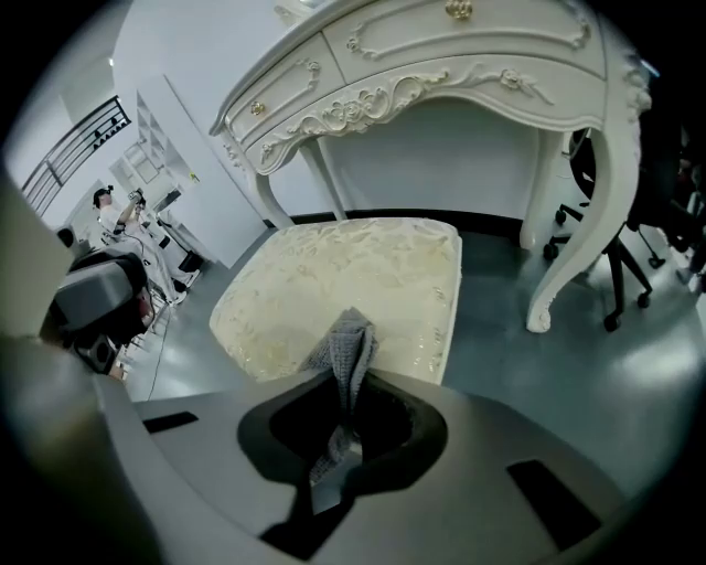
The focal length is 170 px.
Give a pixel on any seat, and its distance along the optical axis in centimeters. -> [342, 281], 16.2 centimeters
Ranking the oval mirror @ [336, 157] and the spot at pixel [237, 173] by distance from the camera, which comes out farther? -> not visible
please estimate depth for the spot at pixel [359, 199]
Answer in centimeters. -> 84.9
What's the camera depth reading for the spot at pixel [339, 301], in centimeters? -> 15.0
